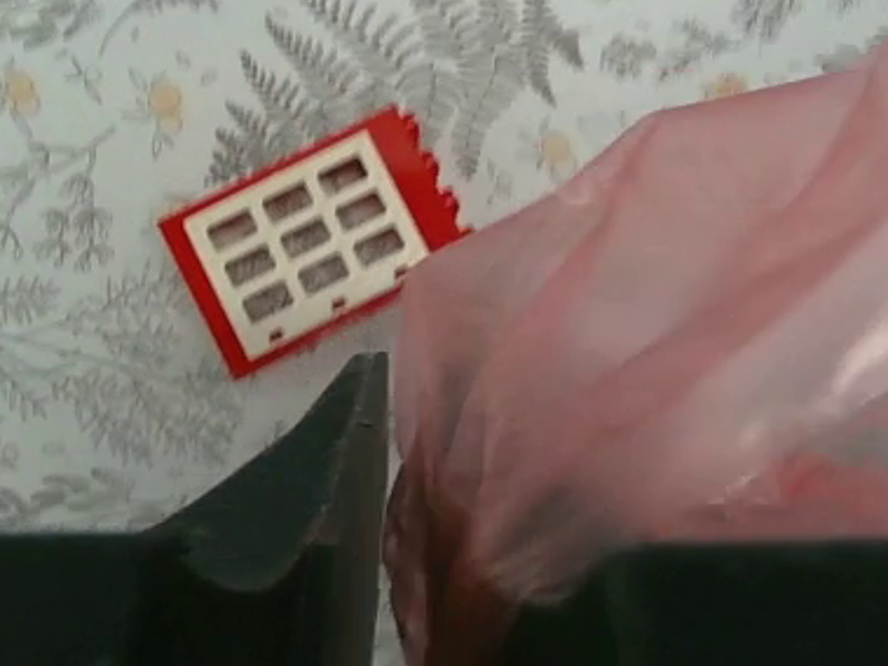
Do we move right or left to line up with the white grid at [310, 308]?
Left.
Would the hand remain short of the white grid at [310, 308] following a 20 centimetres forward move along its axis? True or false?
False.
